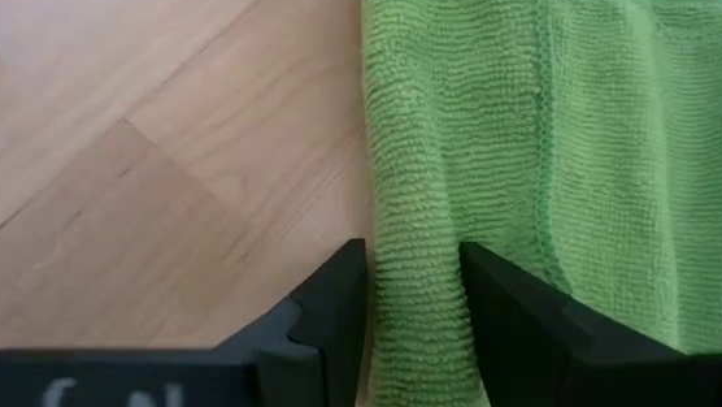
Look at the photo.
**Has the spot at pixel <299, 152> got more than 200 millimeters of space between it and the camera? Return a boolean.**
false

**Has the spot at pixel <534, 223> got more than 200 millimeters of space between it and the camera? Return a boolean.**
false

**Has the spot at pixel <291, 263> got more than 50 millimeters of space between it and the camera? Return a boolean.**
true

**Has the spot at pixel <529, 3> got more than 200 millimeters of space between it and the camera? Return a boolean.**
false

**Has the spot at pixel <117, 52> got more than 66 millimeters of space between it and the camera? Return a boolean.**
true

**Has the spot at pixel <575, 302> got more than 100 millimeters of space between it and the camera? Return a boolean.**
false

